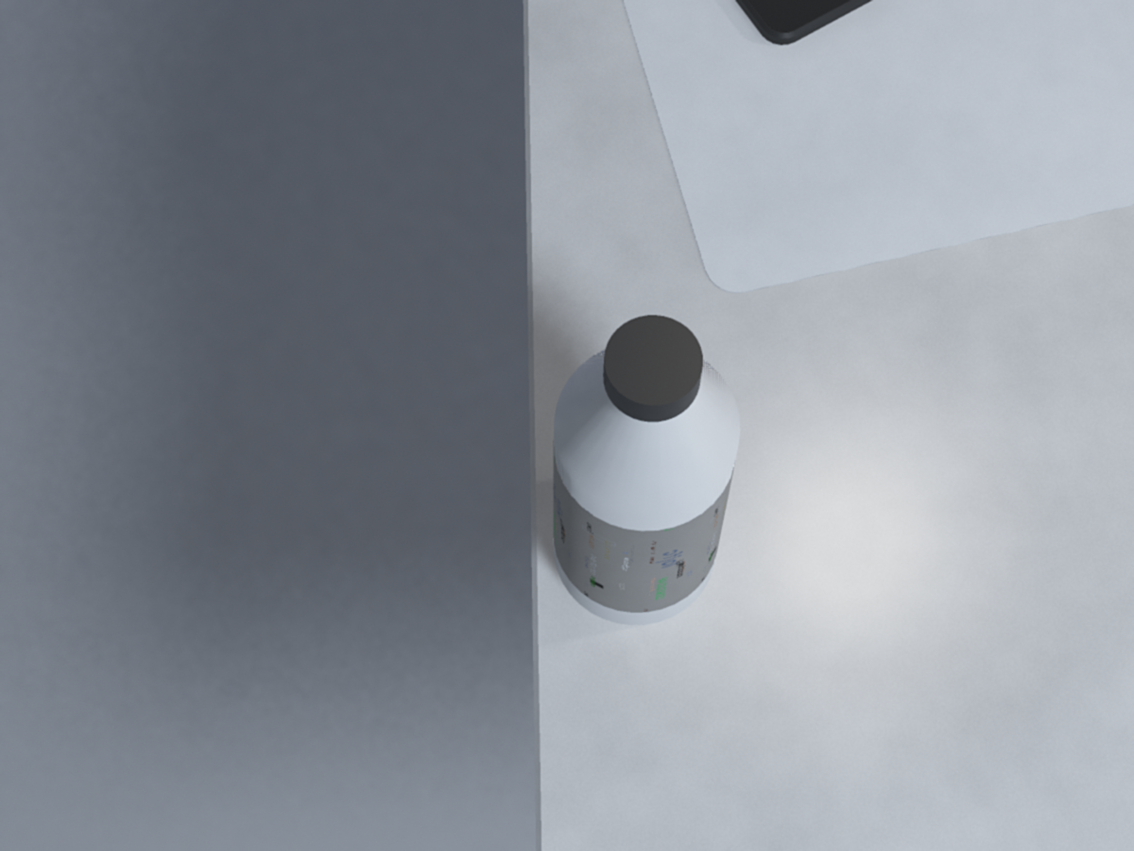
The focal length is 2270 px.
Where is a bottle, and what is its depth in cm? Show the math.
Position in the image: (642, 473)
Opposite edges: (554, 469), (733, 470)
Apparent size = sqrt((733 - 554)^2 + (470 - 469)^2) = 179 px
True size ≈ 5.8 cm
Depth = focal length * true size / apparent size = 2270 * 5.8 / 179 = 73.6 cm
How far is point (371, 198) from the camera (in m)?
1.81
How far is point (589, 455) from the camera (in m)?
0.72
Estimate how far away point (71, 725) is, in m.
1.64
